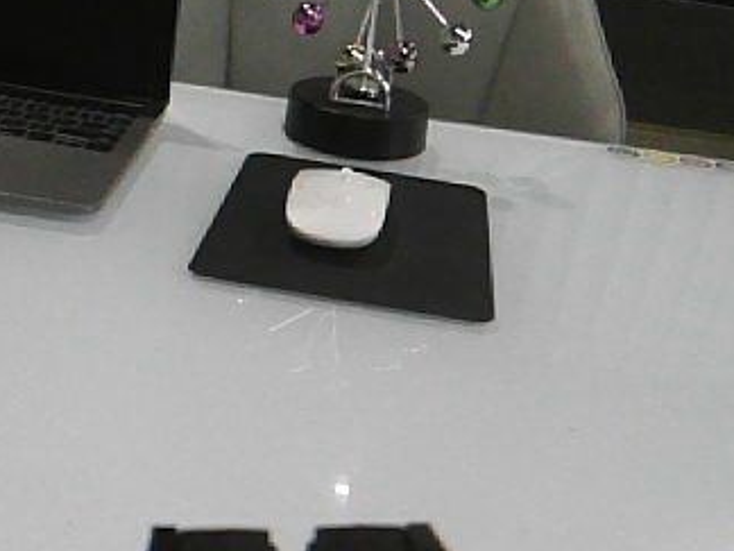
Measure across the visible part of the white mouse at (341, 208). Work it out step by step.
Real span ≈ 5.6 cm
Edge pixels: (288, 195), (383, 218)
Span in pixels = sqrt((383 - 288)^2 + (218 - 195)^2) = 98 px
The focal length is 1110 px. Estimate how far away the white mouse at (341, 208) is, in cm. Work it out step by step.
Depth = focal length * real span / span in pixels = 1110 * 5.6 / 98 = 63.4 cm
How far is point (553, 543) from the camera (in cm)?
42.3
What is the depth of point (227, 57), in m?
1.05
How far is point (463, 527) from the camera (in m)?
0.42
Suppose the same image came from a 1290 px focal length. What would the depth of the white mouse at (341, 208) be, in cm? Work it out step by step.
Depth = focal length * real span / span in pixels = 1290 * 5.6 / 98 = 73.7 cm
